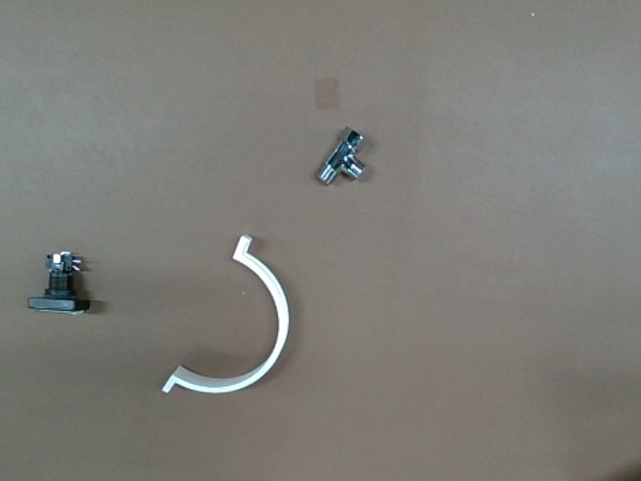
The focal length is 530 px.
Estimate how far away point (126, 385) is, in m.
0.601
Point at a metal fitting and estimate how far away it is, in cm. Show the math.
Position in the image: (347, 156)
Endpoints: (333, 152), (362, 173)
Span in the image = √((362 − 333)² + (173 − 152)²) = 36 px
Physical span ≈ 3.6 cm
Depth = focal length × physical span ÷ span in the image = 530 × 3.6 ÷ 36 = 53.0 cm
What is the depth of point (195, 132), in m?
0.544
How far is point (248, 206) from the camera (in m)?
0.559
